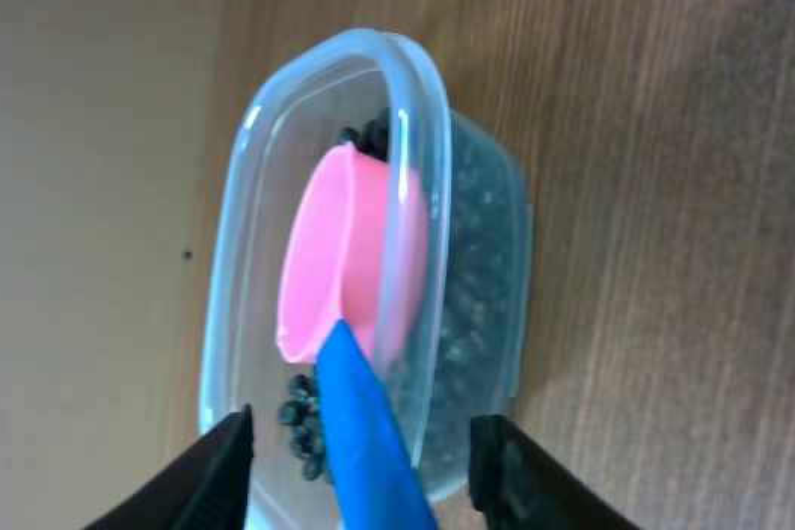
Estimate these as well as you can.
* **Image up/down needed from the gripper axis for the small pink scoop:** Up
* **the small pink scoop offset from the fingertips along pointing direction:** 62 millimeters
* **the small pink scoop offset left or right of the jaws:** Left 4 millimeters
